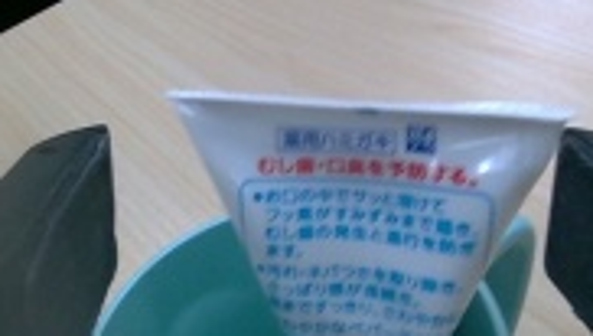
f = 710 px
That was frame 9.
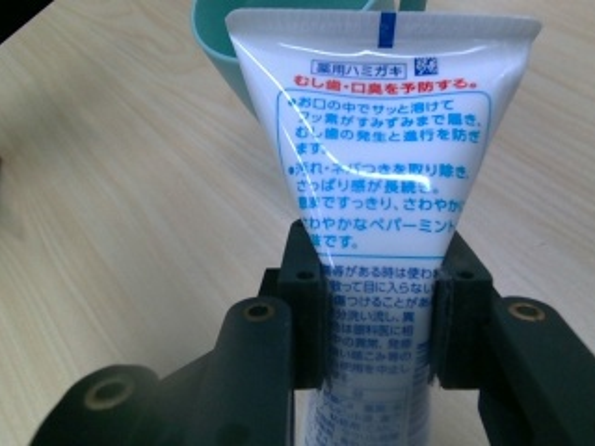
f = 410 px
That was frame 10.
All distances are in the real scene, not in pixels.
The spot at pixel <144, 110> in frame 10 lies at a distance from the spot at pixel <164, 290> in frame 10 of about 0.153 m.
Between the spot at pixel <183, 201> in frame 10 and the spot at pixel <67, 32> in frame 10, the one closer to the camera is the spot at pixel <183, 201> in frame 10.
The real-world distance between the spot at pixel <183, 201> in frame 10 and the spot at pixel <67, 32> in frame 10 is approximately 0.263 m.
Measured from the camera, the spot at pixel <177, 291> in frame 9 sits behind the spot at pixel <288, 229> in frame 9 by 0.052 m.
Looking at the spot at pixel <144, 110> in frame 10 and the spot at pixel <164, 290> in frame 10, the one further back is the spot at pixel <144, 110> in frame 10.
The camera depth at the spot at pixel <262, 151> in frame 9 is 0.115 m.
